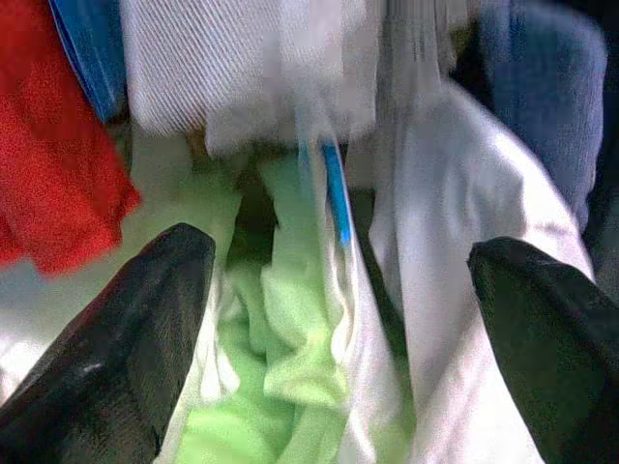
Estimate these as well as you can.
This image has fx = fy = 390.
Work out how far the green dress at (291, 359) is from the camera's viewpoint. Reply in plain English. The green dress at (291, 359) appears at a camera distance of 23.2 cm.
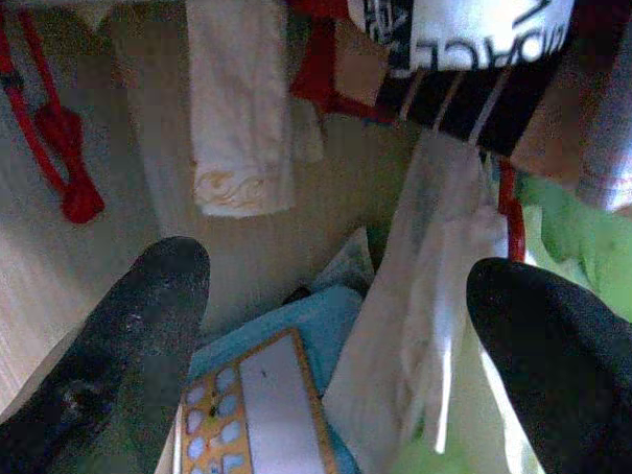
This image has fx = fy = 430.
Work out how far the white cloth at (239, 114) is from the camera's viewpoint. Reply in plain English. The white cloth at (239, 114) appears at a camera distance of 33.4 cm.
